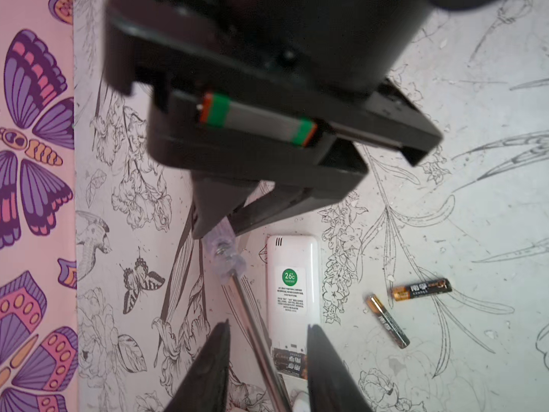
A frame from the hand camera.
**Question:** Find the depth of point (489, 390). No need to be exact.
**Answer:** About 8 inches

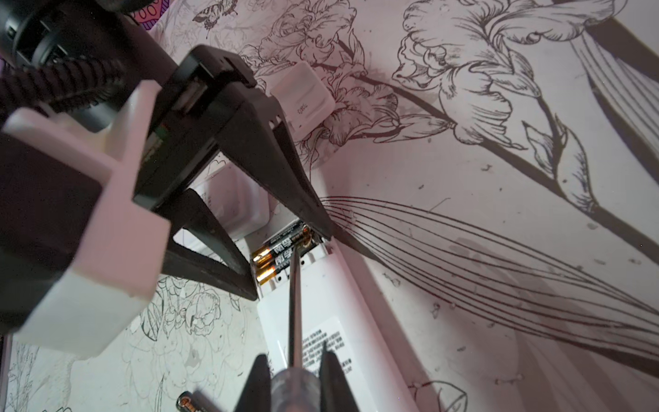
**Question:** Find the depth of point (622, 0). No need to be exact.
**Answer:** About 6 inches

